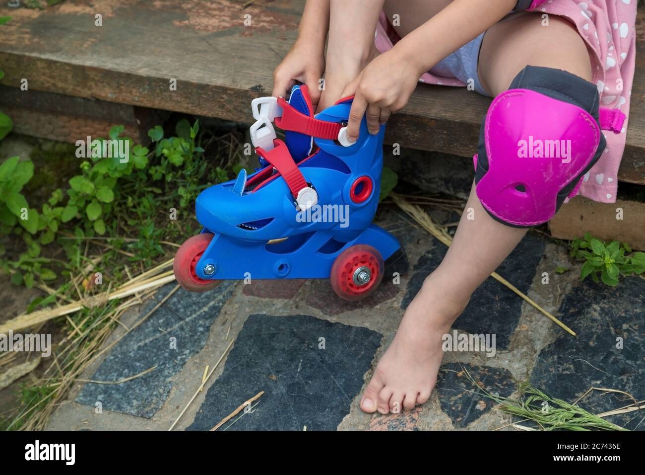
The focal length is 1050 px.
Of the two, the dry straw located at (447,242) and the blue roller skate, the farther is the dry straw.
